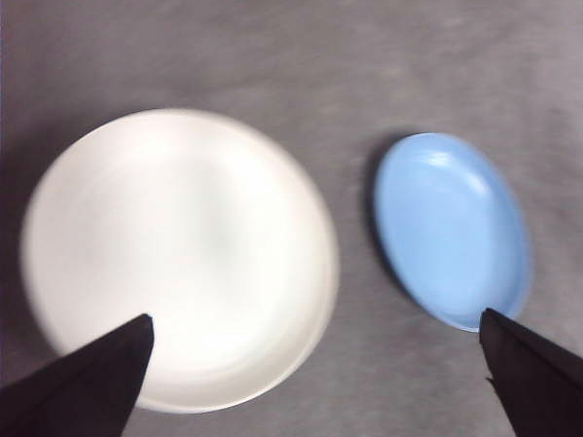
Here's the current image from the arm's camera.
left or right to line up w/ the white plate at (180, 257)?
[A] left [B] right
[A]
tcp to the white plate at (180, 257) along the approach axis, how far
[A] 338 mm [B] 89 mm [C] 174 mm [D] 657 mm
[C]
